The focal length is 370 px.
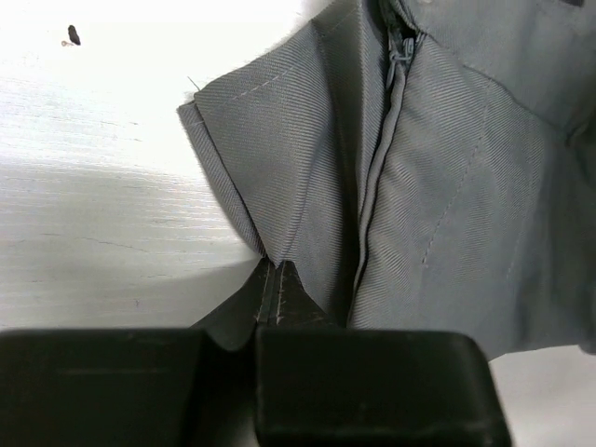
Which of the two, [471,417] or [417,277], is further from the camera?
[417,277]

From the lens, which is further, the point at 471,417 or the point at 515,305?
the point at 515,305

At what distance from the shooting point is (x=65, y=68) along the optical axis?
0.10m

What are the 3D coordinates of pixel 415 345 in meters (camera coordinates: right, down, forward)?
(0.011, 0.011, 0.033)

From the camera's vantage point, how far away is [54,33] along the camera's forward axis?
101 millimetres

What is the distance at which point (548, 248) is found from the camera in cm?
23.4

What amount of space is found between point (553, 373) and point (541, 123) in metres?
0.20

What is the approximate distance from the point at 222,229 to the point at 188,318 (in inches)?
1.48

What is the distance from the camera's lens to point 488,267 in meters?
0.21

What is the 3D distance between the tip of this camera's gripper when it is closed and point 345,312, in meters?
0.04

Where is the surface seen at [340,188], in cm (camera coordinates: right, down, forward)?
(2.0, -1.6, 15.2)

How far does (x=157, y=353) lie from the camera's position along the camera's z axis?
0.03 m

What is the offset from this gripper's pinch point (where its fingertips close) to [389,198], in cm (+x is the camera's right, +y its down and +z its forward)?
(4.8, -2.9, 0.7)

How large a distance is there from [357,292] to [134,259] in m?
0.09

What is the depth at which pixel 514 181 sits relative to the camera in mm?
205

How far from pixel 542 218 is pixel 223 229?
20.3 centimetres

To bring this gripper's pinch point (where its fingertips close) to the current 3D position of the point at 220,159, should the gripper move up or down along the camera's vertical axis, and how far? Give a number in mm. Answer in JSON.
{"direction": "up", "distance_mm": 41}

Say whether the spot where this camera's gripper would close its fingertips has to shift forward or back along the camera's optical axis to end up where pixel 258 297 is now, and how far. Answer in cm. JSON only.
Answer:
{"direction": "back", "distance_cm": 4.9}

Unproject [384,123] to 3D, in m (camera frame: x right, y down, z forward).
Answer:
(0.039, -0.044, 0.154)

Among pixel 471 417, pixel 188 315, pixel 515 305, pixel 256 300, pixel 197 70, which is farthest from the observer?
pixel 515 305

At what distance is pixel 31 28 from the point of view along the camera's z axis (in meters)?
0.10

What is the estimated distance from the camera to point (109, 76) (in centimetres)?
11.0

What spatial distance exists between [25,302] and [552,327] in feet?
0.97

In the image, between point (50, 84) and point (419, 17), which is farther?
point (419, 17)

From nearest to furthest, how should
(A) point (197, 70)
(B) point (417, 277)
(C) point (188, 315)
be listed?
(A) point (197, 70), (C) point (188, 315), (B) point (417, 277)

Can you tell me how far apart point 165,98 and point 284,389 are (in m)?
0.11

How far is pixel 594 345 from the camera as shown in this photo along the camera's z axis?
251 mm
